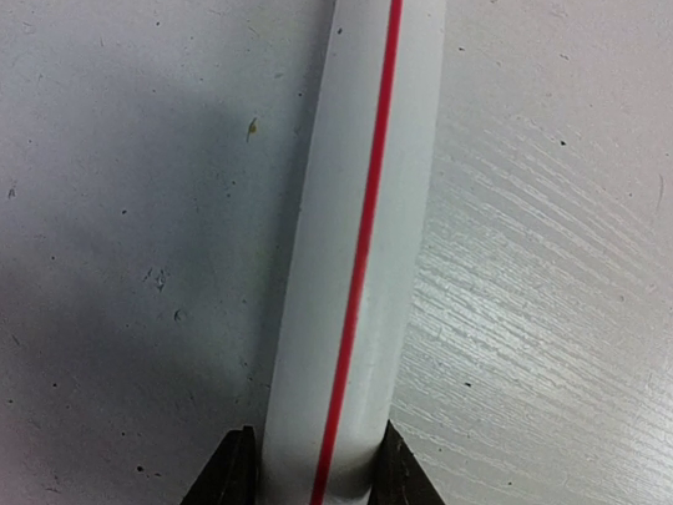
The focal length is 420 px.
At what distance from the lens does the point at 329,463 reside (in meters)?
0.085

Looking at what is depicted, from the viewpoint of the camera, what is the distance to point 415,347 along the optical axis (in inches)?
3.81

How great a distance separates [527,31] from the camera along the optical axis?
0.097 metres

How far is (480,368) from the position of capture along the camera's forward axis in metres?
0.097

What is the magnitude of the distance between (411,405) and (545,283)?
0.146 feet

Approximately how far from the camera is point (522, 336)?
0.319 ft

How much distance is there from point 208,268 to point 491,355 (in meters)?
0.071

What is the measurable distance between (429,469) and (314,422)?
35 millimetres

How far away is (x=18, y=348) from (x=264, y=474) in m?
0.077

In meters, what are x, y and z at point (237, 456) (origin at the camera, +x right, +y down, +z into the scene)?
(-0.019, 0.040, 0.075)

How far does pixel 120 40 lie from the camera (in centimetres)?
9.5

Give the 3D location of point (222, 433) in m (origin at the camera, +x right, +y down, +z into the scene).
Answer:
(-0.028, 0.045, 0.096)

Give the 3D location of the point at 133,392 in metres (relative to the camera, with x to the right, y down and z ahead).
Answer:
(-0.051, 0.036, 0.095)

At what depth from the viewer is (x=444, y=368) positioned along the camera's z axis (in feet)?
0.318

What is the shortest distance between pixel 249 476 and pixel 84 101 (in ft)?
0.331

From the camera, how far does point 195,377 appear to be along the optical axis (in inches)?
3.77

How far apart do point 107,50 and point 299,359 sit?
0.095 m

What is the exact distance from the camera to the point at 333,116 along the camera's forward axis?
0.091m
